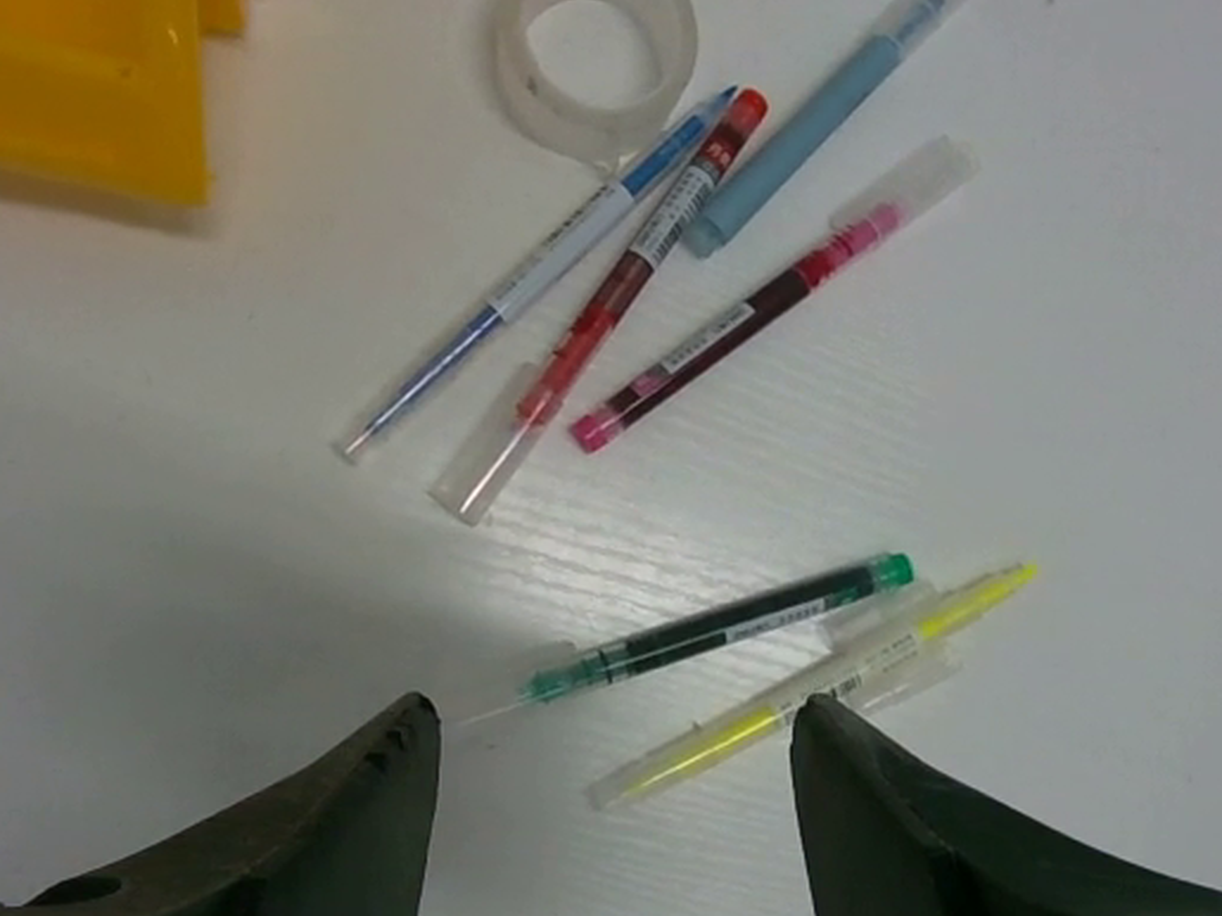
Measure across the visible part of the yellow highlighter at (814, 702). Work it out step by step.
True size ≈ 12.8 cm
Edge pixels: (621, 806), (1010, 597)
Size in pixels = sqrt((1010 - 621)^2 + (806 - 597)^2) = 442 px
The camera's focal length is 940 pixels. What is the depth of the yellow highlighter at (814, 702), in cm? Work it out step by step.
Depth = focal length * true size / size in pixels = 940 * 12.8 / 442 = 27.2 cm
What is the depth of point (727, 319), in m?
0.25
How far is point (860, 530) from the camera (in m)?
0.26
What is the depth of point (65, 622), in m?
0.22
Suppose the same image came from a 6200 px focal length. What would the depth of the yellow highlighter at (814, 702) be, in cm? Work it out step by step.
Depth = focal length * true size / size in pixels = 6200 * 12.8 / 442 = 179.5 cm
